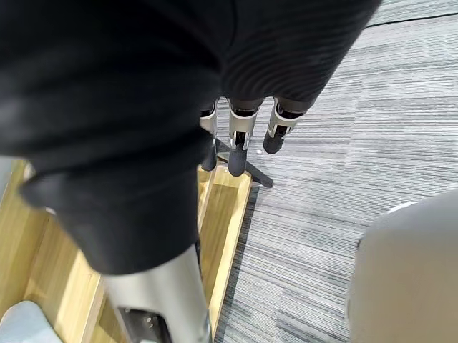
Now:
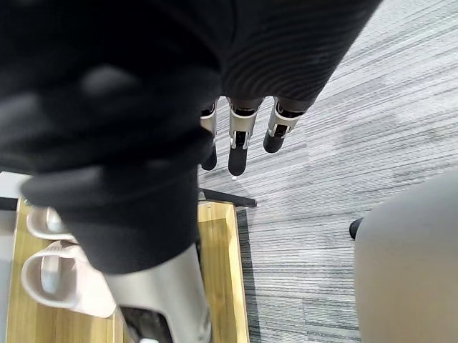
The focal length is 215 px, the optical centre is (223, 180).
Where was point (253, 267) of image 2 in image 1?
[247, 244]
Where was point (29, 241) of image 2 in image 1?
hidden
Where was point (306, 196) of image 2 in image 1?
[327, 194]
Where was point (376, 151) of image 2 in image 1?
[420, 173]
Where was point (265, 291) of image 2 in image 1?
[250, 269]
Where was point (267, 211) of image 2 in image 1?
[280, 195]
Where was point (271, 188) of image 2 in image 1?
[294, 174]
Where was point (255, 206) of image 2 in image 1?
[270, 186]
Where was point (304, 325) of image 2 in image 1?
[276, 312]
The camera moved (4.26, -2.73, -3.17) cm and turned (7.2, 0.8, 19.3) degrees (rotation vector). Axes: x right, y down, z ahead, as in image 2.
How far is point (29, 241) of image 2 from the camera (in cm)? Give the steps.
In image 1: hidden, so can't triangulate
Estimated depth ~ 41.8 cm
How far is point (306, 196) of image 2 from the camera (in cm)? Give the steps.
In image 1: (327, 194)
Lens distortion: small
With the camera's turn undone = (327, 194) rotated by (-7.2, -0.8, -19.3) degrees = (327, 186)
Disparity in x = 327 - 306 = 21 px
Pixels from centre = 327 - 223 = 104 px
Depth = (focal length * move right - pixels from centre * move ahead) / disparity = (215 * 4.26 - 104 * (-3.17)) / 21 = (915.9 - (-329.68)) / 21 = 1245.58 / 21 = 59.3 cm
